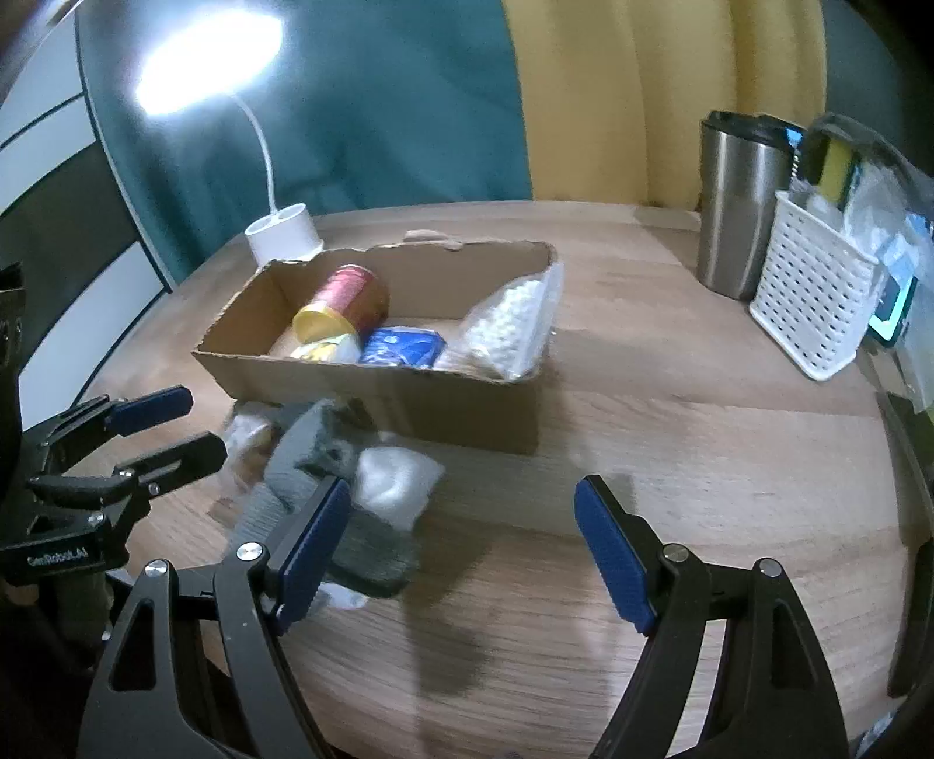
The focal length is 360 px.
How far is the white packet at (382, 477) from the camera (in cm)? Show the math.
Physical span ≈ 4.0 cm
Edge pixels: (357, 465), (428, 501)
Span in the image = √((428 − 357)² + (501 − 465)²) = 80 px
Distance = focal length × physical span ÷ span in the image = 360 × 4.0 ÷ 80 = 18.0 cm
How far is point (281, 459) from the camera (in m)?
0.15
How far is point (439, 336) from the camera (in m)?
0.25
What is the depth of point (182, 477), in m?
0.11
